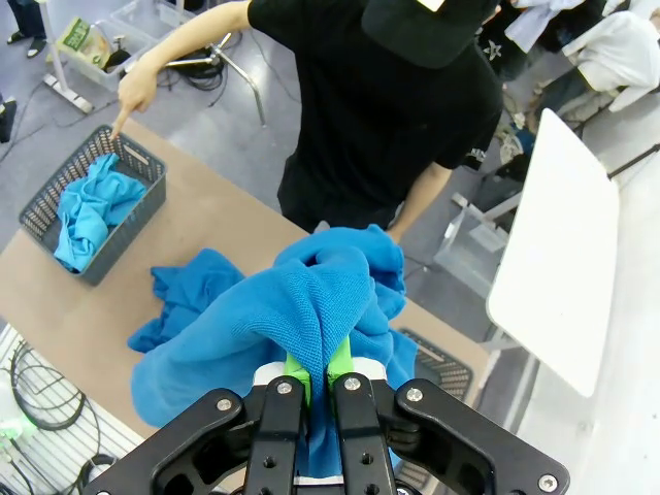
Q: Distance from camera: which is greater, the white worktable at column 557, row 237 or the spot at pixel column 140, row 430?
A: Of the white worktable at column 557, row 237 and the spot at pixel column 140, row 430, the one sitting further away is the white worktable at column 557, row 237.
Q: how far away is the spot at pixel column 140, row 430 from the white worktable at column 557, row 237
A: A string stretched from the white worktable at column 557, row 237 to the spot at pixel column 140, row 430 would measure 4.6 feet.
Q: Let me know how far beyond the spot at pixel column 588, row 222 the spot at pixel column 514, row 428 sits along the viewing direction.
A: Relative to the spot at pixel column 588, row 222, the spot at pixel column 514, row 428 is further back by 1.7 feet.
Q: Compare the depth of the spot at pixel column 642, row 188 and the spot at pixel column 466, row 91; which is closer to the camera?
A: For the spot at pixel column 642, row 188 versus the spot at pixel column 466, row 91, closer to the camera is the spot at pixel column 466, row 91.
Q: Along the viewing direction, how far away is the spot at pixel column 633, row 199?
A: From where the picture was taken, the spot at pixel column 633, row 199 is about 6.1 feet away.
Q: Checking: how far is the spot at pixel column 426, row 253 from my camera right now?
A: From where the picture was taken, the spot at pixel column 426, row 253 is about 6.8 feet away.
